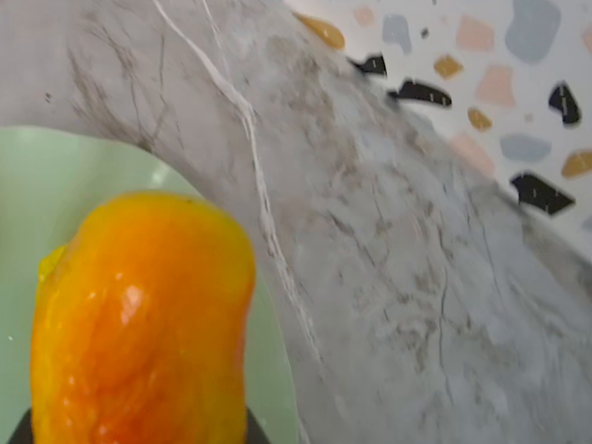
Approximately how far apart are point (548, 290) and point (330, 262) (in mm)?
235

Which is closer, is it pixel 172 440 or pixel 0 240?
pixel 172 440

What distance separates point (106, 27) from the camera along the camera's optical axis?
32.0cm

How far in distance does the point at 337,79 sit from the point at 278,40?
0.212ft

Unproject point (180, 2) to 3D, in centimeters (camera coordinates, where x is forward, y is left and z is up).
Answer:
(37.3, 9.3, 17.2)

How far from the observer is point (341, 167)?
16.59 inches

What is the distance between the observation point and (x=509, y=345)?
465mm

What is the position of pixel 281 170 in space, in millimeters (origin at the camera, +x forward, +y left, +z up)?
(381, 13, 38)

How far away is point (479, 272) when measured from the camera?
1.560 ft

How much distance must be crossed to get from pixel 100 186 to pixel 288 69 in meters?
0.240

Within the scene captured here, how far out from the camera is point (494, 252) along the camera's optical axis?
19.63 inches

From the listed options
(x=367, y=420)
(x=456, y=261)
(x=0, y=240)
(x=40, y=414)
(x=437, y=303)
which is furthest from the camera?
(x=456, y=261)

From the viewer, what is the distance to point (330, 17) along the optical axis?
479mm

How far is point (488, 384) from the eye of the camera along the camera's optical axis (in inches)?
17.17

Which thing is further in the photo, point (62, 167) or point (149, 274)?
point (62, 167)

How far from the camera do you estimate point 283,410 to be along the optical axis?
249mm

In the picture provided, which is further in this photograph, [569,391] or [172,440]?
[569,391]

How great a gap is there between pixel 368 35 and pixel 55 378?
0.471 meters

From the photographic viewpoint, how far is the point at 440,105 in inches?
20.54

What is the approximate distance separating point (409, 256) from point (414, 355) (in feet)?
0.235

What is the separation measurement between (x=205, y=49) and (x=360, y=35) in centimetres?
17.6

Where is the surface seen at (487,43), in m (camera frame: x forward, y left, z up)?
(0.466, -0.154, 0.147)

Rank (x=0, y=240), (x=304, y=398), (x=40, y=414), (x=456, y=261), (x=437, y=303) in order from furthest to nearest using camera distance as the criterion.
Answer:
(x=456, y=261)
(x=437, y=303)
(x=304, y=398)
(x=0, y=240)
(x=40, y=414)
